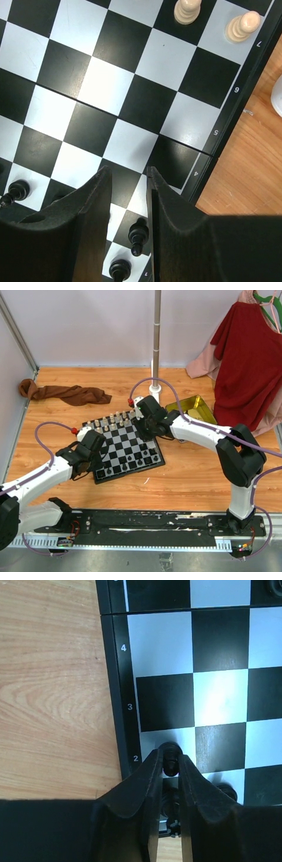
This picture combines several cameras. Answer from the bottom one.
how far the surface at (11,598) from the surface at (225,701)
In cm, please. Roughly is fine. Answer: The surface at (11,598) and the surface at (225,701) are 13 cm apart.
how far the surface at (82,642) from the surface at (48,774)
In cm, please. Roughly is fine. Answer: The surface at (82,642) and the surface at (48,774) are 9 cm apart.
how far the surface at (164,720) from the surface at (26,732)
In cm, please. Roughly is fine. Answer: The surface at (164,720) and the surface at (26,732) are 8 cm apart.
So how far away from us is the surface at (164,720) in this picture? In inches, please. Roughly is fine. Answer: The distance from the camera to the surface at (164,720) is 6 in.
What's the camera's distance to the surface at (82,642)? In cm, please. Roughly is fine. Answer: In this image, the depth of the surface at (82,642) is roughly 15 cm.
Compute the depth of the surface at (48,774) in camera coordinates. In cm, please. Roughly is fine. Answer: The estimated depth of the surface at (48,774) from the camera is 18 cm.
